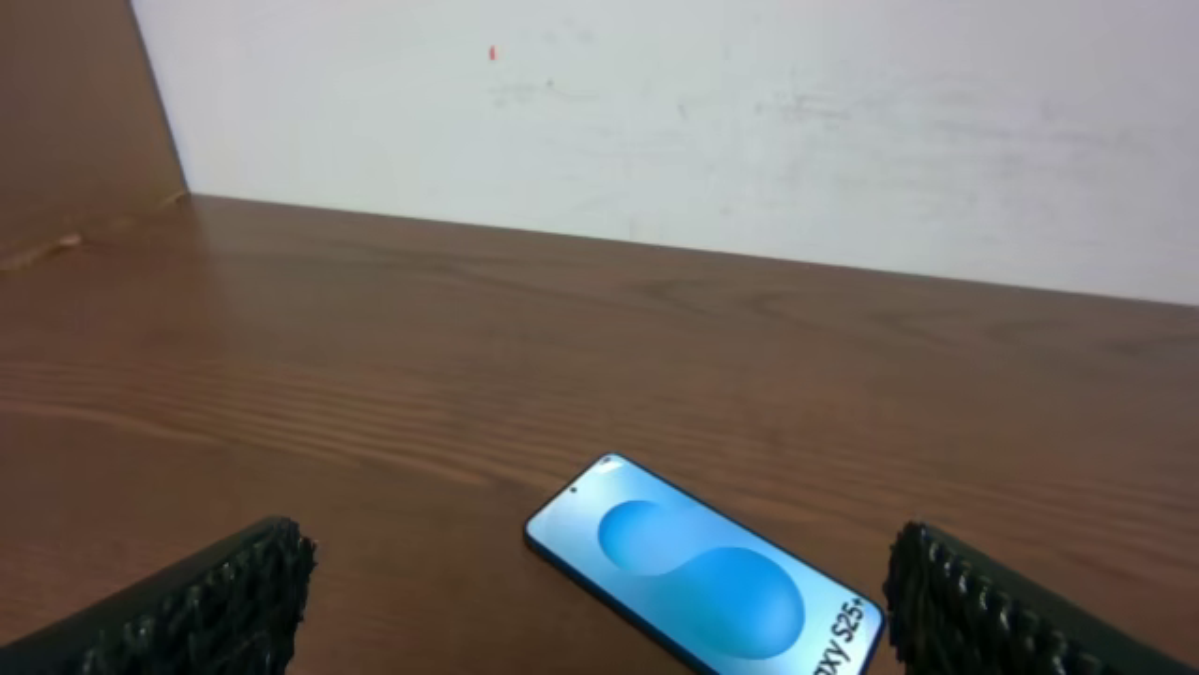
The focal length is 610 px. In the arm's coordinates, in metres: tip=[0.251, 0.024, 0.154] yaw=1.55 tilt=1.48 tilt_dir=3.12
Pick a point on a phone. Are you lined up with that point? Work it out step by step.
Phone: pixel (725, 599)
Going straight down, the gripper lands: below the image
Error right in the image ≈ 0.064 m
Error up in the image ≈ 0.105 m
Image right, in the arm's axes = (cos(yaw), sin(yaw)) = (cos(1.55), sin(1.55)) = (0.021, 1.000)
Image up, in the arm's axes = (-sin(yaw), cos(yaw)) = (-1.000, 0.021)
Move = error right × image right + error up × image up = 0.064 × (0.021, 1.000) + 0.105 × (-1.000, 0.021) = (-0.104, 0.066) m
Target = tip + move = (0.251, 0.024) + (-0.104, 0.066) = (0.147, 0.090) m
Length of the move = √((-0.104)² + 0.066²) = 0.123 m
Lined up (within 0.02 m)? 0.123 ≥ 0.02, so no
